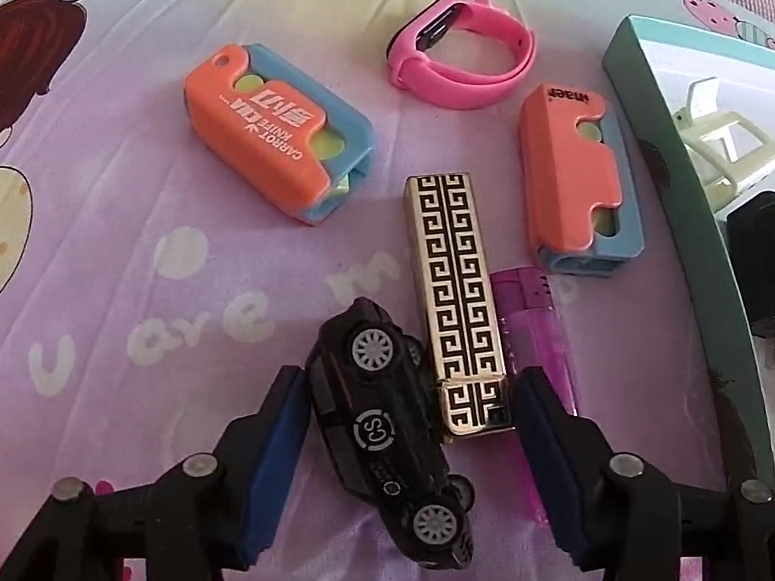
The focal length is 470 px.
If the image is turned a quarter turn counterclockwise, does the black toy car end up higher or lower than the purple lighter near (534, 321)?
=> Lower.
Scanning this photo from bottom to top, which do you reach first, the pink wristband or the black toy car?
=> The black toy car.
If the black toy car were nudged slightly to the right from the camera's view, would the black toy car and the purple lighter near (534, 321) end up further apart or closer together?
=> Closer together.
